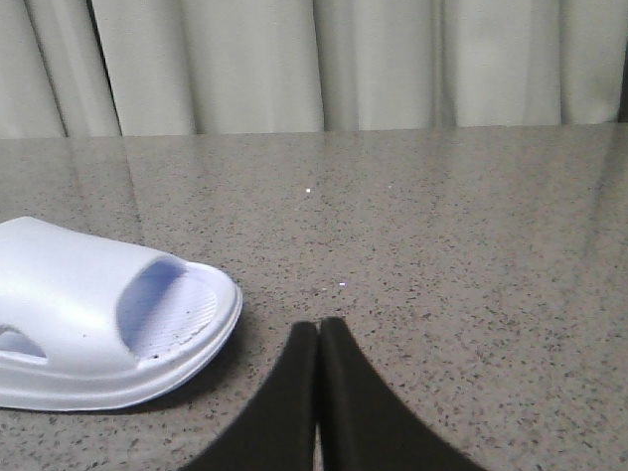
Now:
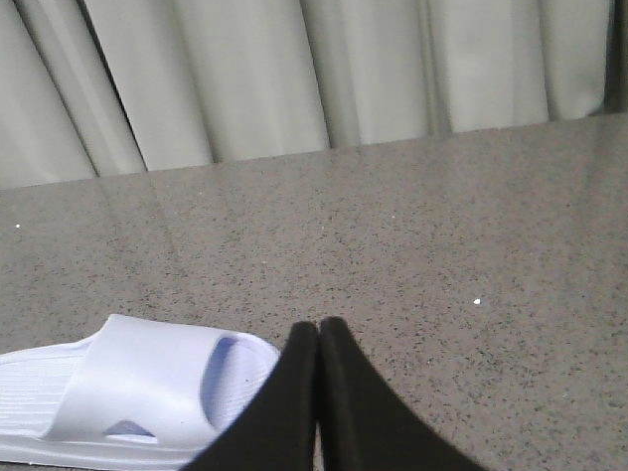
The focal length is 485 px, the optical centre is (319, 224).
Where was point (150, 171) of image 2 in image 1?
[125, 136]
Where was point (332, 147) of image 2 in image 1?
[327, 130]
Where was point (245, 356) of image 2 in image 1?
[192, 287]
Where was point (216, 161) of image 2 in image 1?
[199, 132]
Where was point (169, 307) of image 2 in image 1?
hidden
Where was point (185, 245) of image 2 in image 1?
[146, 196]
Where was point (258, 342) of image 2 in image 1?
[210, 270]
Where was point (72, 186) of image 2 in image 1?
[35, 142]
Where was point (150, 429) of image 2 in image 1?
[39, 342]
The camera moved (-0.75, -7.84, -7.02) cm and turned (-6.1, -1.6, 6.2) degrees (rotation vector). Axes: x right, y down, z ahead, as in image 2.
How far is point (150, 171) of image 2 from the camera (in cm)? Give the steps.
Same point in image 1: (125, 136)
Lens distortion: small
With the camera's turn undone = (125, 136) rotated by (6.1, 1.6, -6.2) degrees = (125, 104)
Shift in y = 104 - 171 = -67 px
Pixels from centre = 104 - 224 = -120 px
Depth = (focal length · move down - pixels from centre · move ahead) / shift = (485 · (-7.84) - (-120) · (-7.02)) / (-67) = (-3802.4 - 842.4) / (-67) = -4644.8 / (-67) = 69.3 cm
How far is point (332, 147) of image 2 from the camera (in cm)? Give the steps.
Same point in image 1: (327, 130)
Lens distortion: small
With the camera's turn undone = (327, 130) rotated by (6.1, 1.6, -6.2) degrees = (328, 74)
Shift in y = 74 - 147 = -73 px
Pixels from centre = 74 - 224 = -150 px
Depth = (focal length · move down - pixels from centre · move ahead) / shift = (485 · (-7.84) - (-150) · (-7.02)) / (-73) = (-3802.4 - 1053) / (-73) = -4855.4 / (-73) = 66.5 cm
